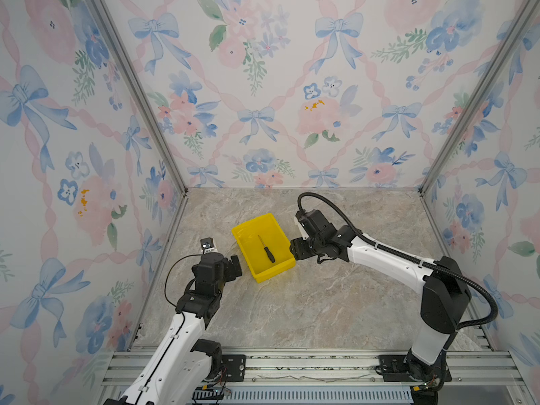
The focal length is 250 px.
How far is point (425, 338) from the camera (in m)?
0.58
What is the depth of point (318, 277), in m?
0.94
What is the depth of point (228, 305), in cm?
88.0
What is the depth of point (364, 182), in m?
1.23
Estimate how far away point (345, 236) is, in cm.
61.3
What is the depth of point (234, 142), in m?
1.07
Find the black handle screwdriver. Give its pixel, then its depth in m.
(271, 256), 0.977 m
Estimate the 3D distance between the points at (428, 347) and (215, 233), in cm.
83.5
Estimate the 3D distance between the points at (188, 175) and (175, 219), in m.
0.22
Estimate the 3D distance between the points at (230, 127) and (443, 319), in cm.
93.1
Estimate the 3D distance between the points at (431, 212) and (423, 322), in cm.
79.5
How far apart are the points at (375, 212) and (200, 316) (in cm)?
86.0
